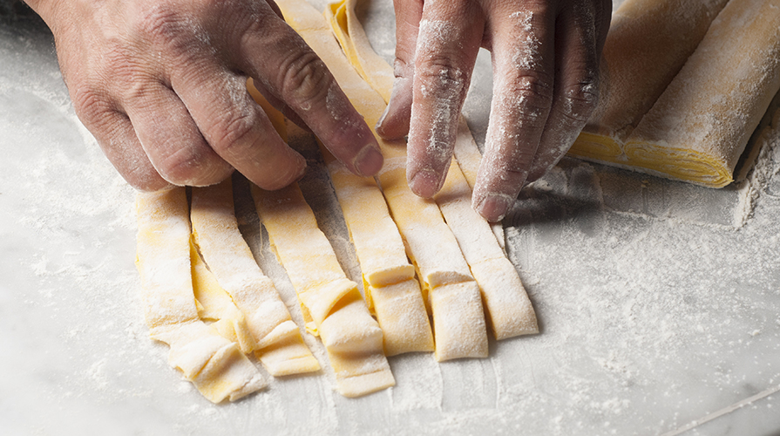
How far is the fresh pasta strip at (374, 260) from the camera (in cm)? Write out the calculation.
Opposite edges: (320, 143), (386, 355)
Physical span ≈ 8.7 cm
Span in pixels = √((386 - 320)² + (355 - 143)²) = 222 px
Focal length ≈ 1510 px
Depth = focal length × physical span / span in pixels = 1510 × 8.7 / 222 = 59.2 cm
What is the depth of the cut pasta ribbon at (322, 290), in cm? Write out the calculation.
Opposite edges: (277, 190), (374, 392)
Physical span ≈ 8.7 cm
Span in pixels = √((374 - 277)² + (392 - 190)²) = 224 px
Depth = focal length × physical span / span in pixels = 1510 × 8.7 / 224 = 58.6 cm
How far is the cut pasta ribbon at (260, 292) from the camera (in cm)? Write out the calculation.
Opposite edges: (201, 187), (292, 374)
Physical span ≈ 8.2 cm
Span in pixels = √((292 - 201)² + (374 - 187)²) = 208 px
Depth = focal length × physical span / span in pixels = 1510 × 8.2 / 208 = 59.5 cm
